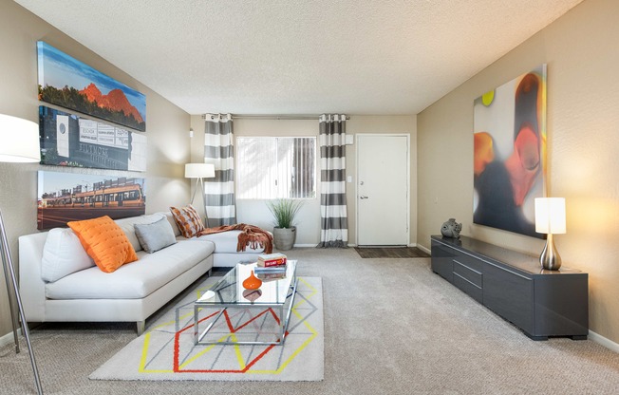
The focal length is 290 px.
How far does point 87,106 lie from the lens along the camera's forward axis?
9.33 ft

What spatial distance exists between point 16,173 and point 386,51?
3320 millimetres

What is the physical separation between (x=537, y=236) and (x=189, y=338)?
9.91 ft

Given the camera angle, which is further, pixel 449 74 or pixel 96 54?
pixel 449 74

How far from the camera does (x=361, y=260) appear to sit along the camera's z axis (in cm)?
450

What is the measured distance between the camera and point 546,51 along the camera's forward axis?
251 cm

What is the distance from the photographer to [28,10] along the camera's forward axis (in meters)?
2.29

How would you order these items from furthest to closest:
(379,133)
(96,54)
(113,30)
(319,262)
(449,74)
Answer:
1. (379,133)
2. (319,262)
3. (449,74)
4. (96,54)
5. (113,30)

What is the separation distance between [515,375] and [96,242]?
3.11 metres

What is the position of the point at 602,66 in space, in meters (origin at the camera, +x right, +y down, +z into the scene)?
(2.05, -0.92, 2.05)

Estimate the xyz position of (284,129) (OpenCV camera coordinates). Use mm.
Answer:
(-473, -1275, 5496)

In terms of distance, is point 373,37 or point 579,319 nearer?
point 579,319

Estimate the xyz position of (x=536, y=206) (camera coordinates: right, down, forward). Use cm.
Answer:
(176, 7, 226)

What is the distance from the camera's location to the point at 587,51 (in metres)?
2.16

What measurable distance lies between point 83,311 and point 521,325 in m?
3.31

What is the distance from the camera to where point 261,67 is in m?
3.34

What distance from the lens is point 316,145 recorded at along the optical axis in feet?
18.2

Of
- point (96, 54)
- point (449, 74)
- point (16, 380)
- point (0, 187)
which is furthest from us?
point (449, 74)

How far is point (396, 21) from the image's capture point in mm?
2398

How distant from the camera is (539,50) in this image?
258 cm

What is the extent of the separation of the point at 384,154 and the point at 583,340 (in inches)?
154

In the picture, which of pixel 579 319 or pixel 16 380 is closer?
pixel 16 380

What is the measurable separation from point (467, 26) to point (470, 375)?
2.64 meters
